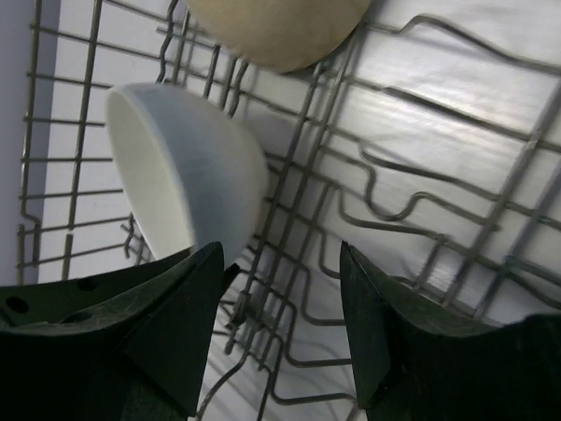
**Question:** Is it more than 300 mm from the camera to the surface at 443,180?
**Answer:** No.

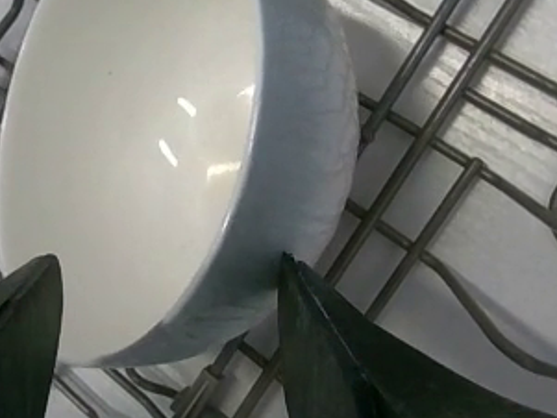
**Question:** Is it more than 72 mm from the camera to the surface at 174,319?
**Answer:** Yes.

